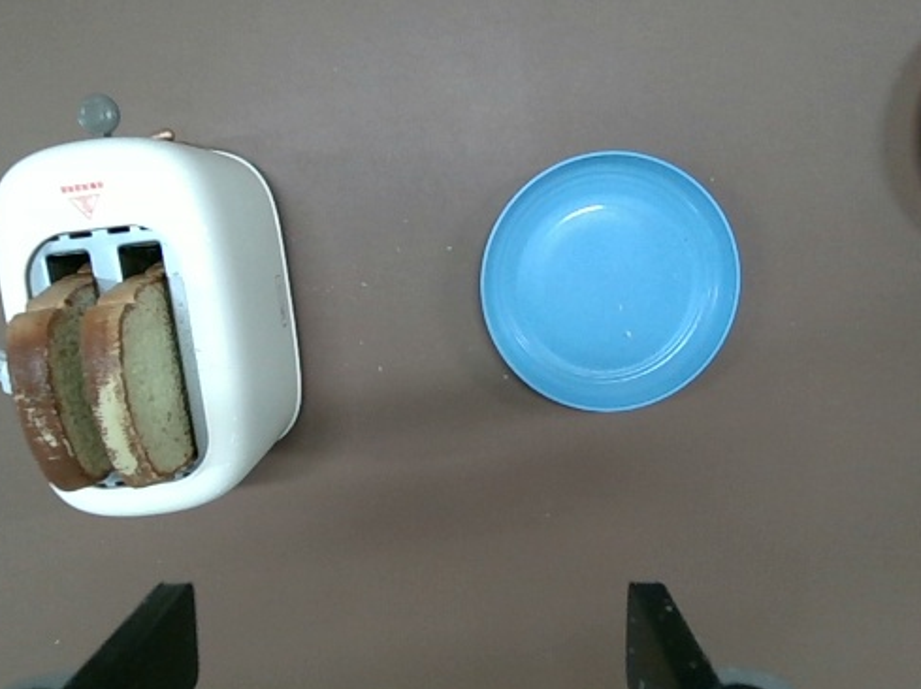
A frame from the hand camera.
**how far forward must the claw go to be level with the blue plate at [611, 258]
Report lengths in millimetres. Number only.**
410

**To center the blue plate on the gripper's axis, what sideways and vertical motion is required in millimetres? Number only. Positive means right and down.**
(127, -76)

